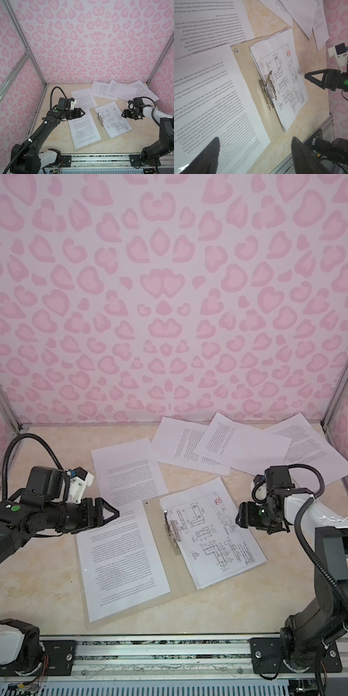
1. how far till the fingertips are even with the slim silver metal clip @ (x=268, y=90)
Use mm.
Roughly 206 millimetres.
2. How far across, left or right, is the slim silver metal clip @ (x=268, y=90) from the jaws? Use mm.
I'd say 43 millimetres right.
